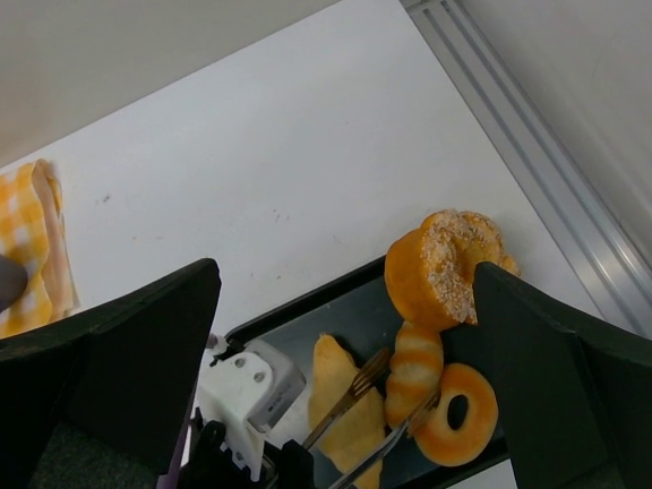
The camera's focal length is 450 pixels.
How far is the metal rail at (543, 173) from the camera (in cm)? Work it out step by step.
Real size ≈ 7.4 cm
Edges: (522, 189), (568, 156)
Size in pixels = √((568 - 522)² + (189 - 156)²) = 57 px
Depth = focal length · real size / size in pixels = 450 · 7.4 / 57 = 58.4 cm
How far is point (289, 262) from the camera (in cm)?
56.6
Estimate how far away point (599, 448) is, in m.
0.068
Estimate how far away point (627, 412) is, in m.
0.060
